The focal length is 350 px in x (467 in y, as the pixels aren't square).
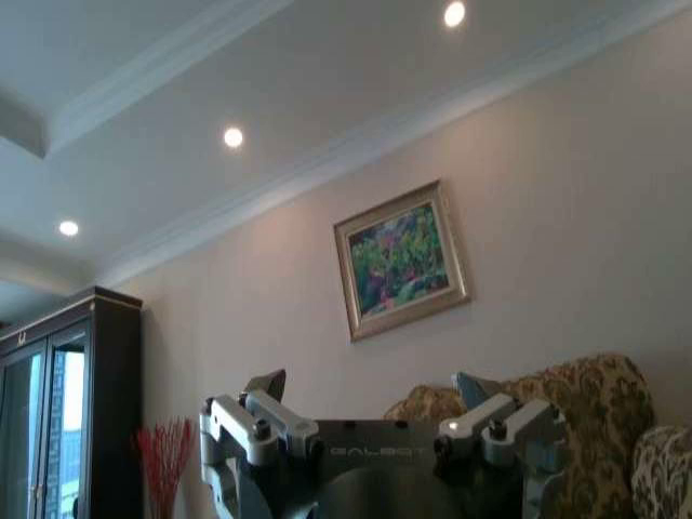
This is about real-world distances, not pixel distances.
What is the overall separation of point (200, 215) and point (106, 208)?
2.211 ft

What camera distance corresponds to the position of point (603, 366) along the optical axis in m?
1.635

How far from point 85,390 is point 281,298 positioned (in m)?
1.431

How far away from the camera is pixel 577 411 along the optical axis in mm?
1595

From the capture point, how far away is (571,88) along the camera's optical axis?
7.304 ft

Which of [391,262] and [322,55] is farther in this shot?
[391,262]

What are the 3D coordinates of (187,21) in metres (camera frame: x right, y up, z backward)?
(-0.867, 0.974, -1.864)

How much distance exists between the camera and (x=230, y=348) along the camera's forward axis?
263.2 cm

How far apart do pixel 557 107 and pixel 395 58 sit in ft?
3.497

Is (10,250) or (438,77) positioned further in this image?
(10,250)

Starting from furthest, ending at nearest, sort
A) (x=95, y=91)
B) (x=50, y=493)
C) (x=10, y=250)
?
1. (x=10, y=250)
2. (x=50, y=493)
3. (x=95, y=91)

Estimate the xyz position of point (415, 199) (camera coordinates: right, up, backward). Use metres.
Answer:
(0.448, 0.333, -2.396)

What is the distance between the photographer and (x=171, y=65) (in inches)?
76.56

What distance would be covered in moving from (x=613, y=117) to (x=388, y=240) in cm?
146.7

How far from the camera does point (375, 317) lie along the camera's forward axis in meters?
2.333

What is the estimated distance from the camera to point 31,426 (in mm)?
2577

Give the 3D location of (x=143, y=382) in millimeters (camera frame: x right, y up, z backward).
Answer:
(-1676, -716, -2828)

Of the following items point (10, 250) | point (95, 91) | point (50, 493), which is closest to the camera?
point (95, 91)

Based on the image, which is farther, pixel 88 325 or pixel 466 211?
pixel 88 325

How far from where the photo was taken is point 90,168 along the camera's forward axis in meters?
2.333

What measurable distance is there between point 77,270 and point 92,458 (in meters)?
1.606

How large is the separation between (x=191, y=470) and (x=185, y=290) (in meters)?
1.051

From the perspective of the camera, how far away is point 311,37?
1.957m
